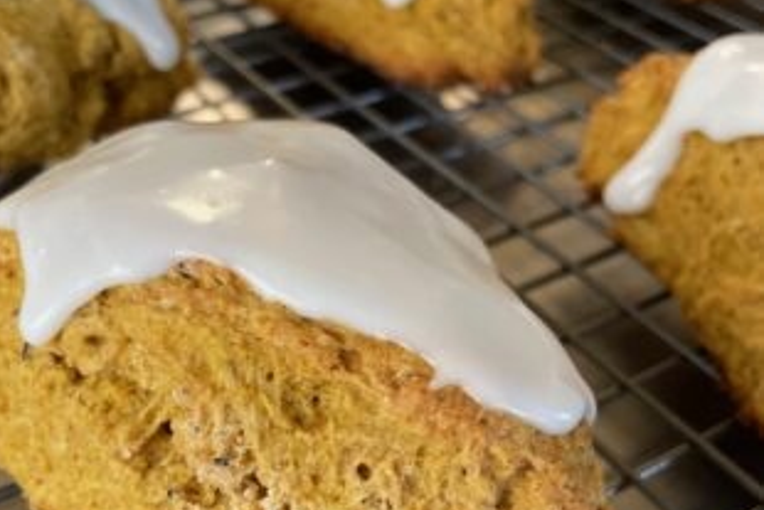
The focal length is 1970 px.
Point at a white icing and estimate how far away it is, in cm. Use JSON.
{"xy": [289, 250], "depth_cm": 23.3}
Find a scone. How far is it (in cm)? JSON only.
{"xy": [301, 434], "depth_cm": 22.8}
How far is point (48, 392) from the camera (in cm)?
24.1
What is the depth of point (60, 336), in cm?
23.9
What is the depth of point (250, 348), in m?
0.231
